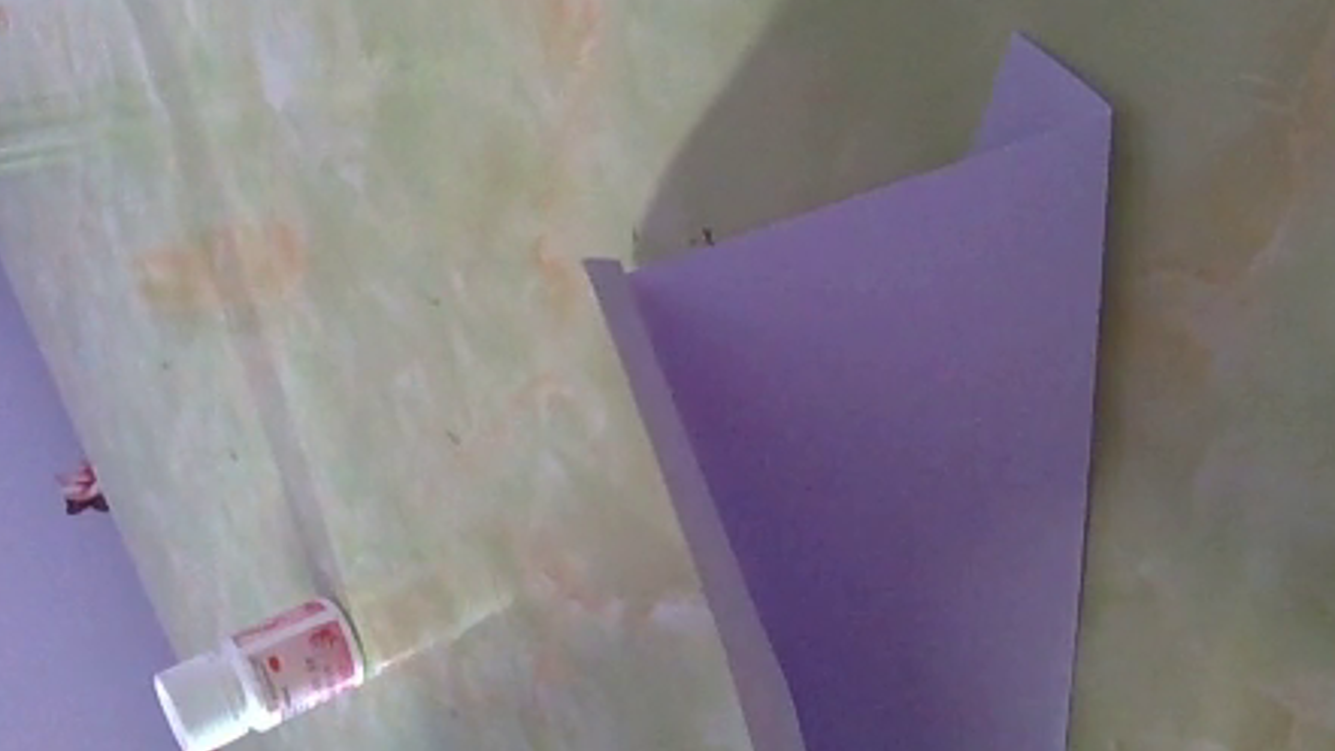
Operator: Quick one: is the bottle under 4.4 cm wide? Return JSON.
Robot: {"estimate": true}
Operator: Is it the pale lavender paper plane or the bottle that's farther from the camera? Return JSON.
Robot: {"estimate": "bottle"}
